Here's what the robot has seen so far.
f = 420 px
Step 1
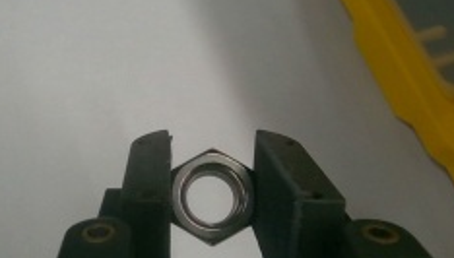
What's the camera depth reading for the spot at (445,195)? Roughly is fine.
Its depth is about 0.22 m.
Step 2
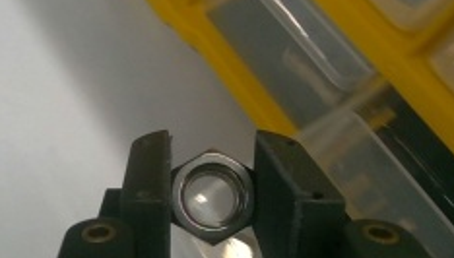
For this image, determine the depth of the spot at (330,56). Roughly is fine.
Its depth is about 0.18 m.
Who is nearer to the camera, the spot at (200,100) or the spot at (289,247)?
The spot at (289,247).
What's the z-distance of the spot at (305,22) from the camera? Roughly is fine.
Estimated at 0.18 m.
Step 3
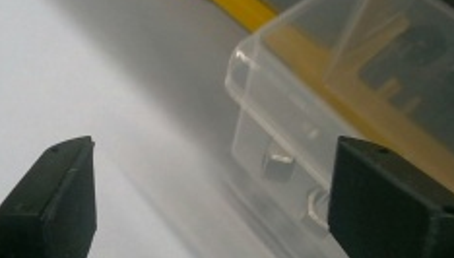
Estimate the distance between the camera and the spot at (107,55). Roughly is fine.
Looks like 0.26 m.
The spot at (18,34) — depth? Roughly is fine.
0.26 m or so.
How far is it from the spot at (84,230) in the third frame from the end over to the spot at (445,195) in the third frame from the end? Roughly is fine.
Close to 0.20 m.
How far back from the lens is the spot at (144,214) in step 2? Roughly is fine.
Around 0.07 m.
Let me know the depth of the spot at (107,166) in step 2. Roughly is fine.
The camera is 0.24 m from the spot at (107,166) in step 2.
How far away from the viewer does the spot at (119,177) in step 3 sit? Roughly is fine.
0.22 m.
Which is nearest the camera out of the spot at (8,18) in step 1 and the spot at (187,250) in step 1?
The spot at (187,250) in step 1, I think.
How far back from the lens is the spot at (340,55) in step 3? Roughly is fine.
Depth: 0.23 m.
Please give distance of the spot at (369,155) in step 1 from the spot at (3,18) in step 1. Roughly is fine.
My estimate is 0.21 m.
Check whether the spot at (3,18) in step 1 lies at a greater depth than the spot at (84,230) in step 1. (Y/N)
Y
